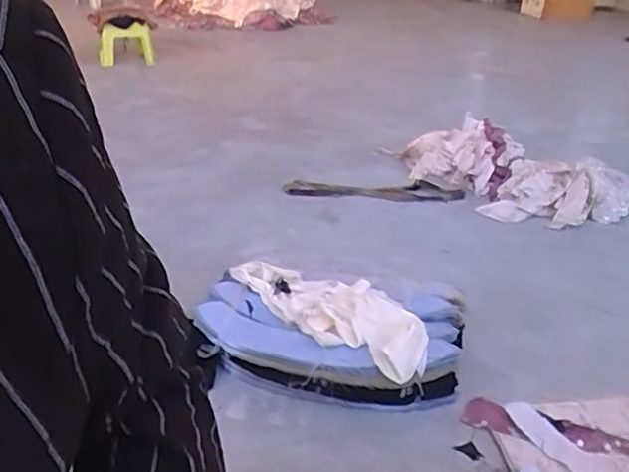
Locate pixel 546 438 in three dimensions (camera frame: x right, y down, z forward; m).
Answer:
(0.389, 0.339, 0.975)

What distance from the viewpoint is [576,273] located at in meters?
1.464

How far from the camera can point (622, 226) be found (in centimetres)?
165.3

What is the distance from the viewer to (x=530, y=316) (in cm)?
127.8

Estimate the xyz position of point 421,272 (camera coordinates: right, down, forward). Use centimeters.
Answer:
(26.2, 8.9, 142.8)

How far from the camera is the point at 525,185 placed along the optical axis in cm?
173.2

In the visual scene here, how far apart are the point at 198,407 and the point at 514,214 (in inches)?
59.75

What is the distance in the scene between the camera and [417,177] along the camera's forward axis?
189.7cm

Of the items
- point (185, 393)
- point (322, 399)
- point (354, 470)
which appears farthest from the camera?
point (322, 399)

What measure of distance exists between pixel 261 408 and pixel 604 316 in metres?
0.778

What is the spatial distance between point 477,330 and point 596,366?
9.32 inches

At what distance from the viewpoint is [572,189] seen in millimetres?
1717

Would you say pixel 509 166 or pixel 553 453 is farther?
pixel 509 166

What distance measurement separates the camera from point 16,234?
0.571ft

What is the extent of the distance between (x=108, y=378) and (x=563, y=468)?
0.911 m

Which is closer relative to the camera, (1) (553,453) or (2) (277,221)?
(1) (553,453)

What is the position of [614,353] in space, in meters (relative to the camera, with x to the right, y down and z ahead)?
(0.589, 0.230, 1.144)

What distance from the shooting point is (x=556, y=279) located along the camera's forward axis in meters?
1.442

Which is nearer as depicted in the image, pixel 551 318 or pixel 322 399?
pixel 322 399

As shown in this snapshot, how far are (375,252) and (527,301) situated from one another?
39.4cm

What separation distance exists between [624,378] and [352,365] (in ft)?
1.824

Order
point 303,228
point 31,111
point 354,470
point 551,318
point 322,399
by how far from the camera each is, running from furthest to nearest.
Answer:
point 303,228
point 551,318
point 322,399
point 354,470
point 31,111

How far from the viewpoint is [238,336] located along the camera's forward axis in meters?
1.022
